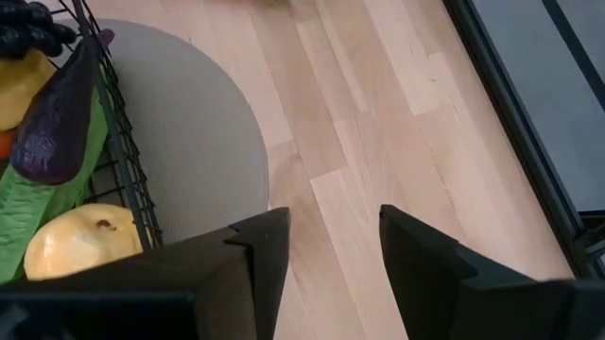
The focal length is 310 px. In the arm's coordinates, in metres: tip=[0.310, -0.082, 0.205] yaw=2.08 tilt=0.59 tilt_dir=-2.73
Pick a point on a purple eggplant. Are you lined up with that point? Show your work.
Purple eggplant: at (57, 123)
Spot straight below the gripper: (298, 234)
Offset right in the picture ≈ -0.169 m
Offset up in the picture ≈ 0.068 m
Picture right, in the arm's axes = (cos(yaw), sin(yaw)) = (cos(2.08), sin(2.08)) = (-0.487, 0.873)
Picture up, in the arm's axes = (-sin(yaw), cos(yaw)) = (-0.873, -0.487)
Move = offset right · picture right + offset up · picture up = -0.169 · (-0.487, 0.873) + 0.068 · (-0.873, -0.487) = (0.023, -0.181) m
Goal = tip + move = (0.310, -0.082) + (0.023, -0.181) = (0.333, -0.263) m
Distance to move = √(0.023² + (-0.181)²) = 0.182 m
Lined up (within 0.02 m)? 0.182 ≥ 0.02, so no
